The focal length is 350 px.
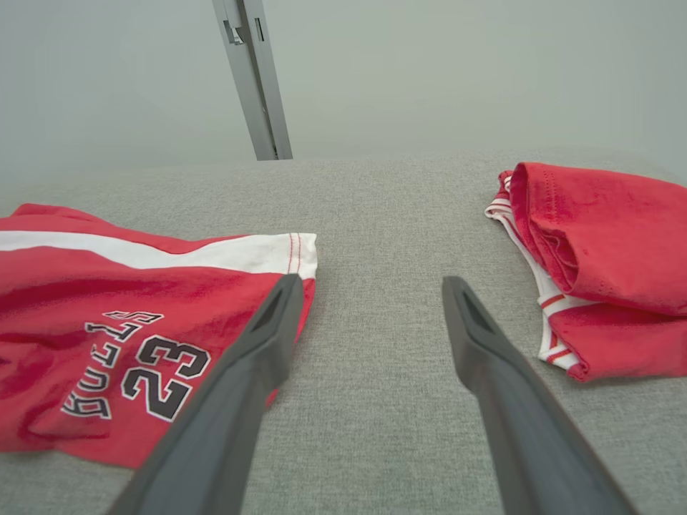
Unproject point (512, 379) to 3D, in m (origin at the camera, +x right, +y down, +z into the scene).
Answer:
(0.034, 0.025, 0.069)

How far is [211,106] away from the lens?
27.32 inches

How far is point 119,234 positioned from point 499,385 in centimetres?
23.9

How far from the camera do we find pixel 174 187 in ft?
1.258

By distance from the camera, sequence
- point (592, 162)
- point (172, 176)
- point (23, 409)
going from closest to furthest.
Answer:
point (23, 409)
point (592, 162)
point (172, 176)

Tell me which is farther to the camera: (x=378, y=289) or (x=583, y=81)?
(x=583, y=81)

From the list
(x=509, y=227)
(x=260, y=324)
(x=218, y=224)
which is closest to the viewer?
(x=260, y=324)

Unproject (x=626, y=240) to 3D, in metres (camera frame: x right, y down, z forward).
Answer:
(0.168, -0.010, 0.199)

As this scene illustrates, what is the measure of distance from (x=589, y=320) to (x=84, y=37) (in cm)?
85.9

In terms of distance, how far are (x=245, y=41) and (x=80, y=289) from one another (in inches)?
23.55

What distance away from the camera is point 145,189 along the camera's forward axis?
39.3cm

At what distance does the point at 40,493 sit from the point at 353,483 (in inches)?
5.73

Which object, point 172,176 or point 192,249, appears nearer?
point 192,249

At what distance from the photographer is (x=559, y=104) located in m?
0.644

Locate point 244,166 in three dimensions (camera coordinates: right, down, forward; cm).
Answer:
(-11.8, -11.0, 43.1)

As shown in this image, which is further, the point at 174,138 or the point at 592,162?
the point at 174,138

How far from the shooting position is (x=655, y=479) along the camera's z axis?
136mm

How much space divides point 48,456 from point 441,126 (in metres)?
0.710

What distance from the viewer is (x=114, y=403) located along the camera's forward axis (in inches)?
6.60

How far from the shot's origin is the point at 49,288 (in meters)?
0.182

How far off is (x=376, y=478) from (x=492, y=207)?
214 mm

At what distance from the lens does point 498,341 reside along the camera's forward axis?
0.078 meters

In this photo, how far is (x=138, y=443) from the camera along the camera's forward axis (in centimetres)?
16.2
